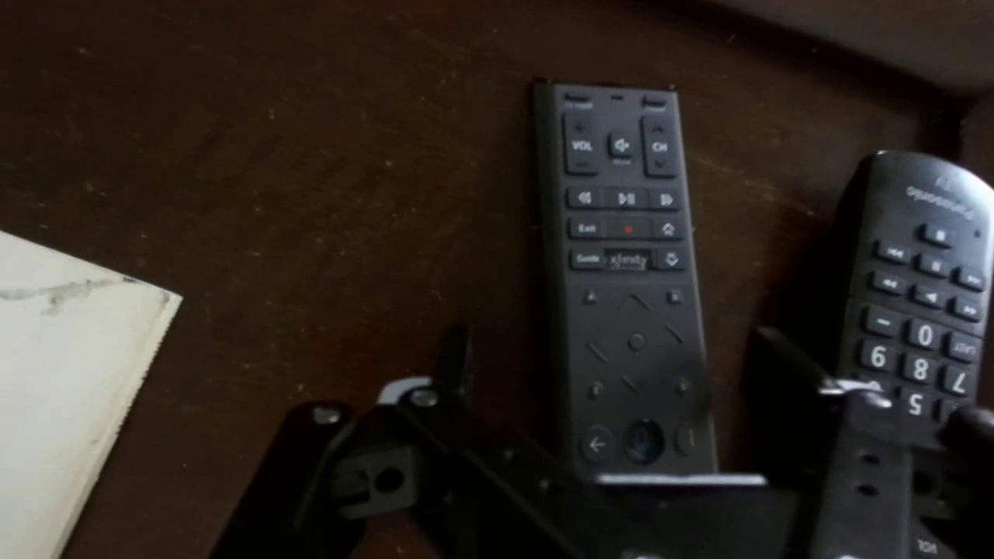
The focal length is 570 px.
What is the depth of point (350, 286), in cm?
16.9
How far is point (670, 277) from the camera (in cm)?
16.6
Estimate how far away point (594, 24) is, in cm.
19.3
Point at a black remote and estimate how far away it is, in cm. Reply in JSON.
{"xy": [628, 282], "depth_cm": 16.3}
